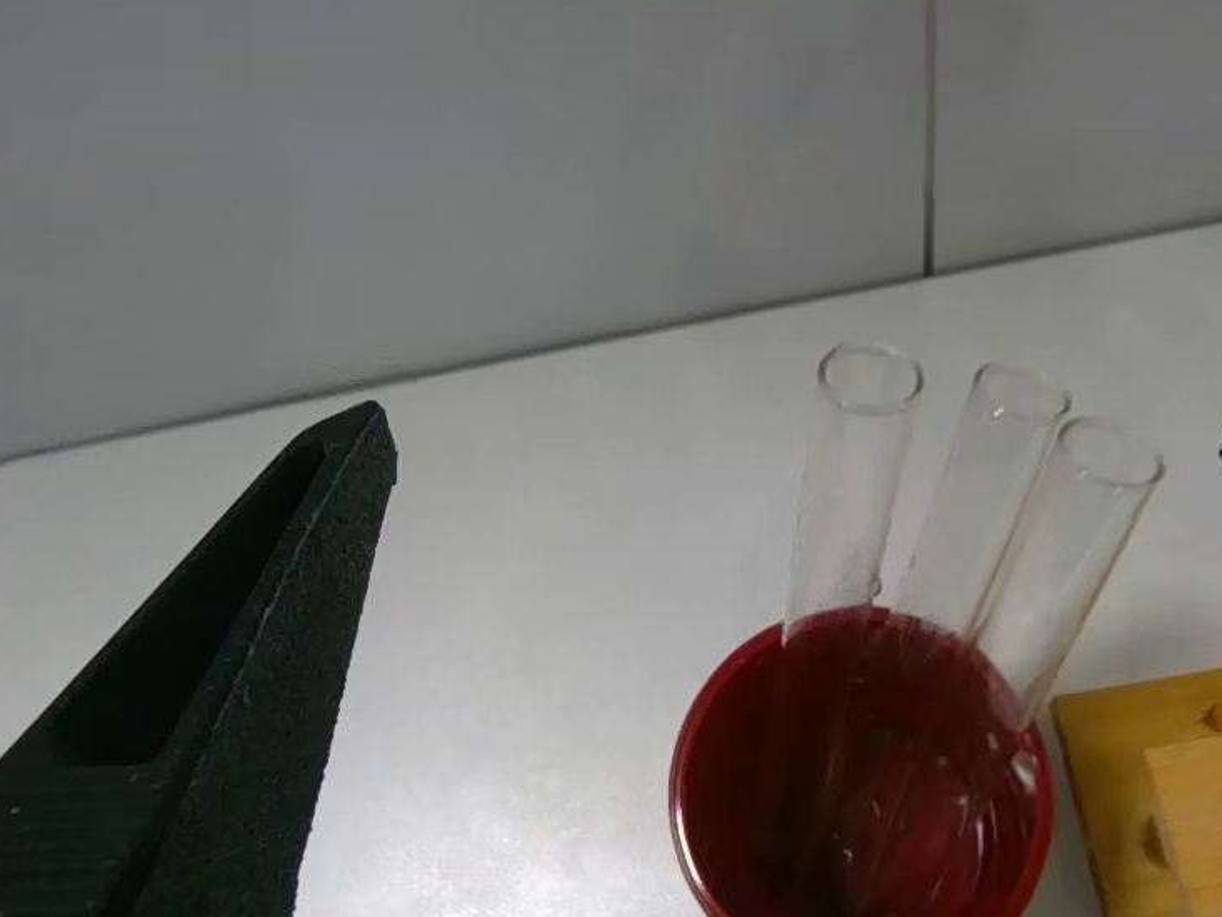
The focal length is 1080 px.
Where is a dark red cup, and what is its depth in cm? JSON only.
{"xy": [859, 781], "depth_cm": 28.5}
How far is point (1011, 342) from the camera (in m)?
0.37
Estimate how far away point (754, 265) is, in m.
0.38
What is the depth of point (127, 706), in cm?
7.9
